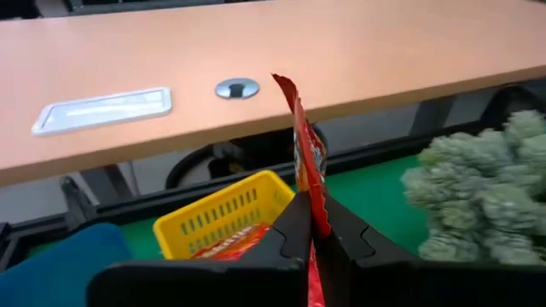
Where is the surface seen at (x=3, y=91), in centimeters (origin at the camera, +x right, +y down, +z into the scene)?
(-45.8, -10.9, 46.2)

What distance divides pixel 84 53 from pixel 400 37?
73.0 cm

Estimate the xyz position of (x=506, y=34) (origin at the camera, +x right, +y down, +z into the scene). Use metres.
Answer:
(0.594, -0.314, 0.703)

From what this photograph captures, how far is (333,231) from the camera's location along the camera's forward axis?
7.2cm

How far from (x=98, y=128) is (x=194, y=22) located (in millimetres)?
506

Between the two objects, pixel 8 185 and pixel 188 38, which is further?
pixel 188 38

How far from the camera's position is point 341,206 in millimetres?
88

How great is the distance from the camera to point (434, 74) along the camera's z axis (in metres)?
0.522

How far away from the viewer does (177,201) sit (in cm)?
29.8

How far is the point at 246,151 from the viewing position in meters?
0.938

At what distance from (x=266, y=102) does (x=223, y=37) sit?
325 mm

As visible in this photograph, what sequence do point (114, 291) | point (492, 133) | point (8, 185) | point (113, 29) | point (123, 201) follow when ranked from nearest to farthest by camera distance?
point (114, 291) < point (492, 133) < point (123, 201) < point (8, 185) < point (113, 29)

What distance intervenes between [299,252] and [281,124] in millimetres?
374

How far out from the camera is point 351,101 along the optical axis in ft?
1.467

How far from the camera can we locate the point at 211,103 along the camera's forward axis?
43.6 cm

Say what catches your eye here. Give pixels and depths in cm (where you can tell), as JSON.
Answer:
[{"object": "red packet", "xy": [306, 162]}, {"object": "yellow bin", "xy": [223, 214], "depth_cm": 25.7}]

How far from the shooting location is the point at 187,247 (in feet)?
0.800

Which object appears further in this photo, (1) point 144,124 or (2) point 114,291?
(1) point 144,124
